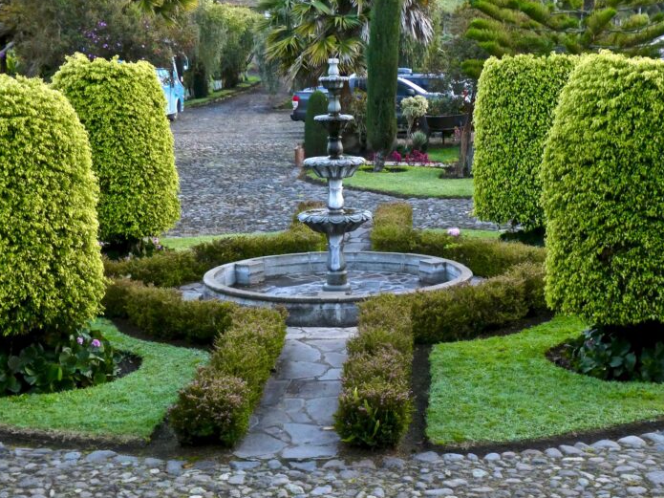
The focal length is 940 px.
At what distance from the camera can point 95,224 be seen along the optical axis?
7.23m

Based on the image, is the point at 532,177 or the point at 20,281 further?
the point at 532,177

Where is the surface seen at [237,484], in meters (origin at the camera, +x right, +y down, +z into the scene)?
(-0.55, 1.36, 5.43)

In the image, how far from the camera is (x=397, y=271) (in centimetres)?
1095

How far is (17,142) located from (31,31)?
16.2 m

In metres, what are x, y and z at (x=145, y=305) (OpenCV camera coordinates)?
(-1.71, 0.52, 8.61)

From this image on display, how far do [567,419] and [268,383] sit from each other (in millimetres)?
2262

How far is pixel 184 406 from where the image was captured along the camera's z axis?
19.3 feet

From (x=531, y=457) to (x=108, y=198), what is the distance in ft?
21.3

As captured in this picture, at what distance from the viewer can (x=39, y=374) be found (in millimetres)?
7021

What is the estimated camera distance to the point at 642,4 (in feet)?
47.6

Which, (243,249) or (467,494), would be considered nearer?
(467,494)

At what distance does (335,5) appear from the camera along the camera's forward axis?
25.1 metres

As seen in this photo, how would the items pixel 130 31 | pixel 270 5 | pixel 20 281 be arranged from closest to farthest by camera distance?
pixel 20 281 → pixel 130 31 → pixel 270 5

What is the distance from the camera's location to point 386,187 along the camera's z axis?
1861cm

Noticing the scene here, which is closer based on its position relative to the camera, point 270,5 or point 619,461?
point 619,461

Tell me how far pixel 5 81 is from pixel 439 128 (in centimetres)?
2029

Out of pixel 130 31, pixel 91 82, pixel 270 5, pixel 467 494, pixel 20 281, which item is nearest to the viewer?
pixel 467 494

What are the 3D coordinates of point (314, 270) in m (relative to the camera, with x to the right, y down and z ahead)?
(-0.20, 0.25, 11.04)

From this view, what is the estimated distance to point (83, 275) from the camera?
7.06 meters

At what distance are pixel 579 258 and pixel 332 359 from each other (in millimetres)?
2163

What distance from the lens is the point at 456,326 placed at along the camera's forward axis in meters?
8.29

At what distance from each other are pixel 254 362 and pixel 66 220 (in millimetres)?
1758
